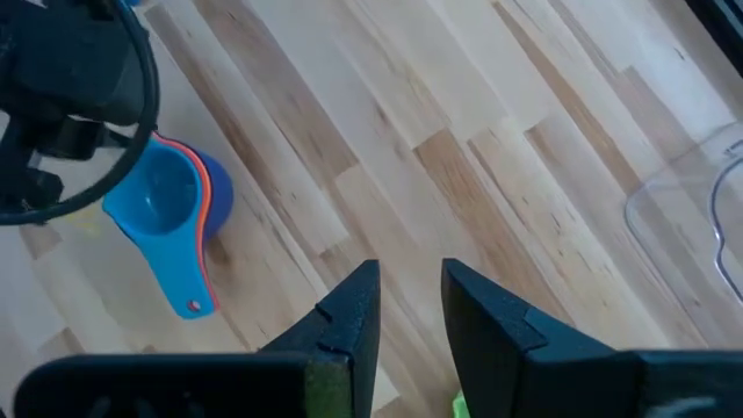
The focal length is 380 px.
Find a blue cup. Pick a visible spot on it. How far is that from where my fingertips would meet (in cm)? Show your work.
Where the fingertips would meet: pixel (415, 274), depth ≈ 10.9 cm
Blue cup: pixel (168, 204), depth ≈ 30.2 cm
Ahead = object depth − fingertip depth = 30.2 − 10.9 = 19.3 cm
Right of the fingertips ≈ -18.0 cm
Down from the fingertips ≈ -2.3 cm
Distance = √(ahead² + right² + down²) = √(19.3² + (-18.0)² + (-2.3)²) = 26.5 cm
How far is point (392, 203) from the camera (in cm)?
33.8
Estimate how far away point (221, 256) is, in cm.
34.2
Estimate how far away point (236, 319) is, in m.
0.34
